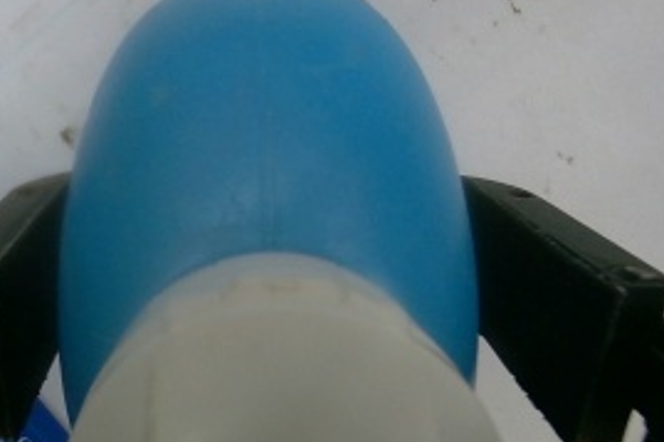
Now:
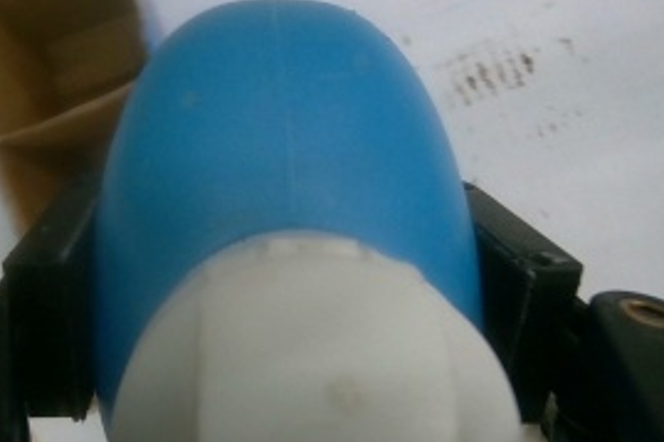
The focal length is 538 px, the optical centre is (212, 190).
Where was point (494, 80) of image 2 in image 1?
out of view
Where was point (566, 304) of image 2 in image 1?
on the gripper
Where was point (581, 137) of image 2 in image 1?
out of view
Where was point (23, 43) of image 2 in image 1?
out of view
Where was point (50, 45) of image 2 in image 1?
out of view
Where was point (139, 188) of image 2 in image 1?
on the gripper
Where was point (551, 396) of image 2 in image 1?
on the gripper
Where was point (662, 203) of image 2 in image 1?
out of view
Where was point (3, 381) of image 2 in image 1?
on the gripper
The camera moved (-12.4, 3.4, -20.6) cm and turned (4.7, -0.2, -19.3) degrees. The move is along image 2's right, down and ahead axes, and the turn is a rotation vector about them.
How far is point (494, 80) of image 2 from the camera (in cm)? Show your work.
Match in image 1: out of view, so can't triangulate
Depth ~ 42.1 cm
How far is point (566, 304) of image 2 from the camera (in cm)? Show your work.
Match in image 1: it moves with the camera, so can't triangulate
Depth ~ 7.6 cm
